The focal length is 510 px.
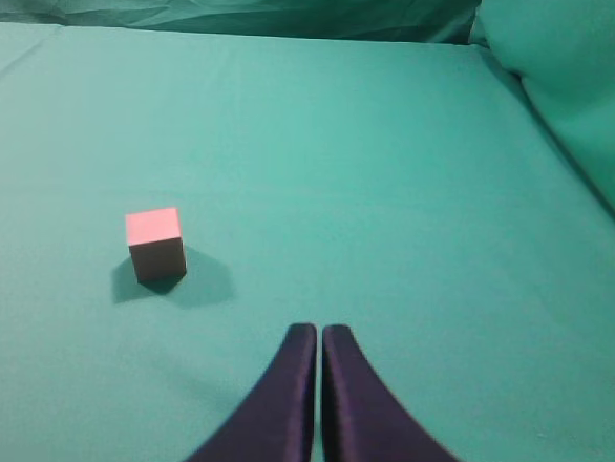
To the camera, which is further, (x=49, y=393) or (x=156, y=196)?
(x=156, y=196)

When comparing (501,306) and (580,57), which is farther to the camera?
(580,57)

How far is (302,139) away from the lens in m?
0.46

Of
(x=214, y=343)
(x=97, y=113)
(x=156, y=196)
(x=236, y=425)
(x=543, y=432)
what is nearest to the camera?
(x=236, y=425)

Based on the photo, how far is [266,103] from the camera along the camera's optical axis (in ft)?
1.69

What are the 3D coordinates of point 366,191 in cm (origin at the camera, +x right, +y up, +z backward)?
(4.6, 3.1, -39.7)

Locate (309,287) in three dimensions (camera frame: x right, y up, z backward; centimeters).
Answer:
(0.1, -3.4, -31.8)

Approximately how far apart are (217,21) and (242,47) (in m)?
0.09

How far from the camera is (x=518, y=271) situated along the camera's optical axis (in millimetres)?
330

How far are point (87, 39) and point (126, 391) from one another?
52.7 centimetres

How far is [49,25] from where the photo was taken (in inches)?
26.83

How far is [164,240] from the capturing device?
0.31 meters

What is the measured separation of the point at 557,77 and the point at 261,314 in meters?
0.34

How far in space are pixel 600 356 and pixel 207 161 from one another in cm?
31.1

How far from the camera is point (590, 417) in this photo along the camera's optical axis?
252 mm

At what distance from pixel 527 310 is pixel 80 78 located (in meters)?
0.49

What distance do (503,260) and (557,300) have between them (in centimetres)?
4.1

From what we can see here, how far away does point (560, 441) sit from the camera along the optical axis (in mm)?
243

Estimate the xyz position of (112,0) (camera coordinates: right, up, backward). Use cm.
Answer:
(-25.9, 30.7, -68.3)

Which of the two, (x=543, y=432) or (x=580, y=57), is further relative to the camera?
(x=580, y=57)

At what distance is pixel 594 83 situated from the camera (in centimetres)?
39.4

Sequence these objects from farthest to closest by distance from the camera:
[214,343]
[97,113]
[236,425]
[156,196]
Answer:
[97,113] > [156,196] > [214,343] > [236,425]

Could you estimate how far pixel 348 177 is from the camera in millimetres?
412
